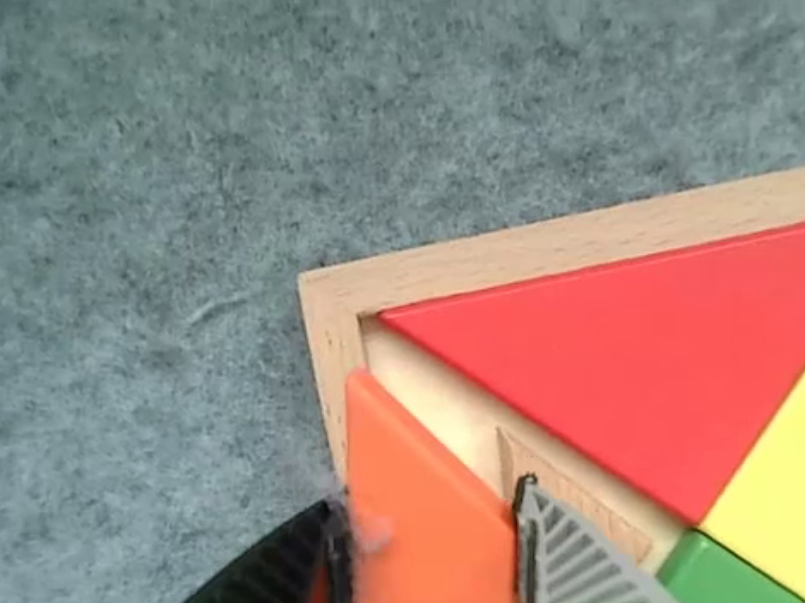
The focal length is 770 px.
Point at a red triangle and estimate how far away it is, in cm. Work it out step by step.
Pixel: (675, 367)
Opposite edges: (642, 258), (696, 522)
Apparent span = sqrt((696 - 642)**2 + (522 - 258)**2) = 269 px
Actual span ~ 4.7 cm
Distance from the camera = focal length * actual span / apparent span = 770 * 4.7 / 269 = 13.5 cm
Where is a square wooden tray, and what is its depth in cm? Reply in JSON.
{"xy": [588, 245], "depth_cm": 13.7}
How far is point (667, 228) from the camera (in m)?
0.137
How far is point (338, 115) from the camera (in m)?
0.146
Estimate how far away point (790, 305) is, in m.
0.136
